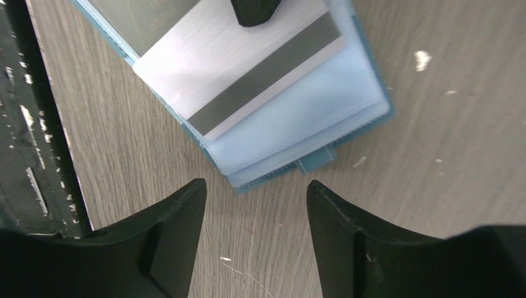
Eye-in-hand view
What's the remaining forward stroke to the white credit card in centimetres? 2.8 cm
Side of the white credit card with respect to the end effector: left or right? left
